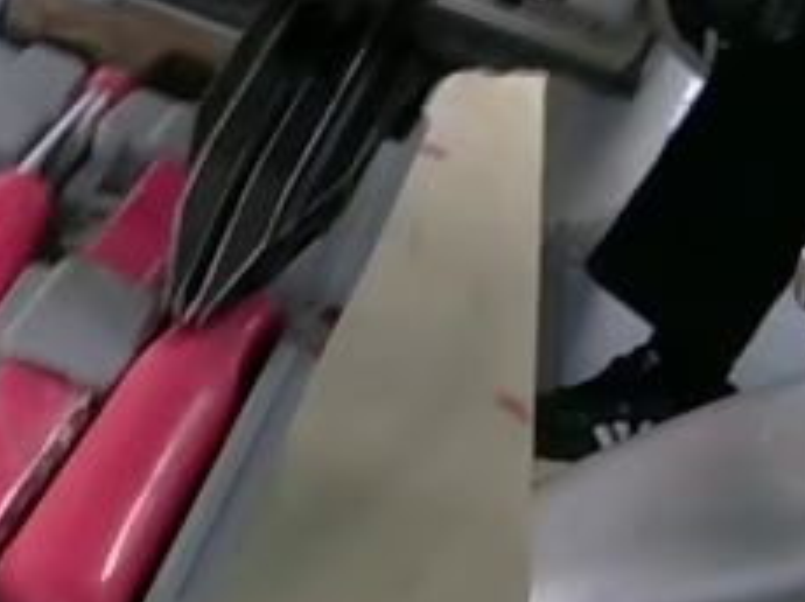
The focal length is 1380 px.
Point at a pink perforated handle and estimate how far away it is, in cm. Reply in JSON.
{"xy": [85, 554], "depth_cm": 20.7}
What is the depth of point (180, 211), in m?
0.260
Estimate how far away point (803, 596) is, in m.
0.370
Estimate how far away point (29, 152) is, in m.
0.293
